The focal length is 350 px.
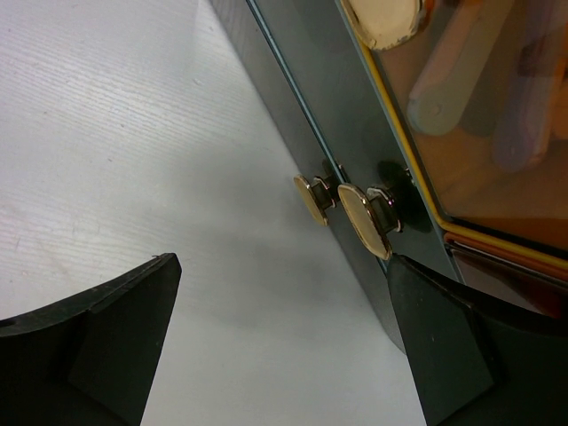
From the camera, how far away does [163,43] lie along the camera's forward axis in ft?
0.786

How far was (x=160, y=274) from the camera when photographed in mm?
128

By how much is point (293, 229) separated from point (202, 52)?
0.148 m

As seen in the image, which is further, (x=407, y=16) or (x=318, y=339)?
(x=318, y=339)

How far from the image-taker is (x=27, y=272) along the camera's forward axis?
0.799 feet

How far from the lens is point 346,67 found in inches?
4.93

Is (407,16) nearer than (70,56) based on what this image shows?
Yes

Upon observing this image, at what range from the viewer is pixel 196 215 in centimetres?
26.5

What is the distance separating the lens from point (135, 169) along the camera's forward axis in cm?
24.9

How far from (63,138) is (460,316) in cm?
25.5

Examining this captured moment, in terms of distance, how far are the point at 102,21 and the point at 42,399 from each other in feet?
0.786

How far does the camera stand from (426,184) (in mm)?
120

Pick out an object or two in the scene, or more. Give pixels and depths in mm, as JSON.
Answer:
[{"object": "gold knobs", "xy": [363, 219], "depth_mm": 160}]

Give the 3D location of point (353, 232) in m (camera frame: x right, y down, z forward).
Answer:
(0.049, 0.014, 0.238)

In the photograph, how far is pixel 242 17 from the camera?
19.3 cm

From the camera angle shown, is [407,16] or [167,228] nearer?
[407,16]

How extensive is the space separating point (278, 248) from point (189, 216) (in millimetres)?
74

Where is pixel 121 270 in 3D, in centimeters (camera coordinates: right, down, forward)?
(-11.9, 4.4, 25.8)
